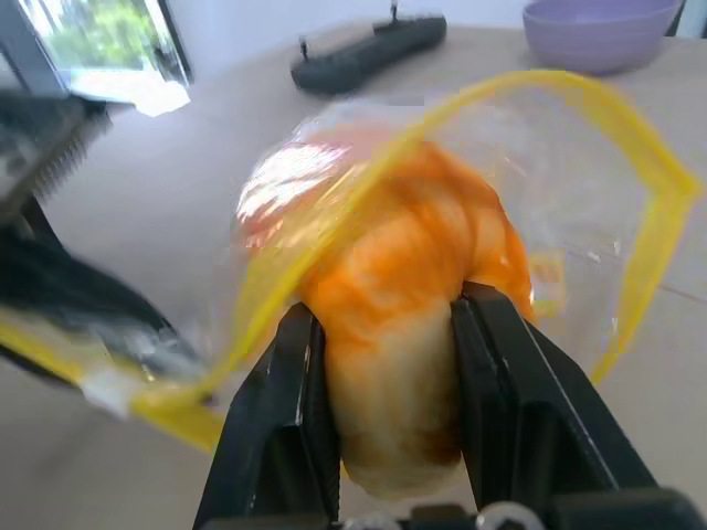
Prompt: Need depth of the spot at [429, 398] from the camera.
Response: about 2.8 inches

Prompt: Please report the distance between the lens and the spot at [428, 171].
Response: about 3.3 inches

Prompt: How far away from the viewer does the spot at [465, 204] sit?
Response: about 3.4 inches

Prompt: Please report the distance between the lens and the spot at [310, 257].
Response: about 3.1 inches

Prompt: between the spot at [452, 338] and the spot at [86, 264] which is further from camera
Response: the spot at [86, 264]

Prompt: Distance from the spot at [429, 398] to the spot at [465, 204]?
Response: about 1.5 inches

Prompt: The spot at [542, 357] is how far from the camera?
Response: about 2.6 inches

